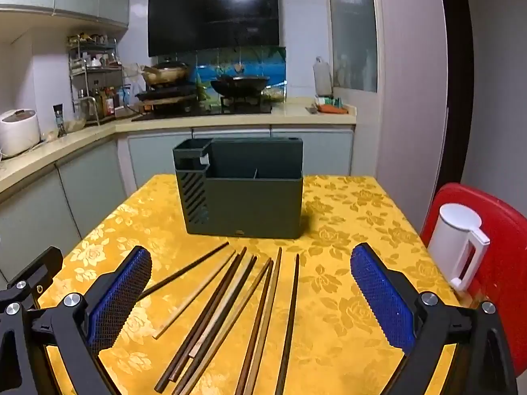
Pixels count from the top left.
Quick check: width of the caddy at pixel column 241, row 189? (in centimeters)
20.8

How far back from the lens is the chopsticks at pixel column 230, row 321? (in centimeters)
26.5

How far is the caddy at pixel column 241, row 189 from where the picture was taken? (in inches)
15.5

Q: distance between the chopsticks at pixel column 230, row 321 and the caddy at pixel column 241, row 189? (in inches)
8.0

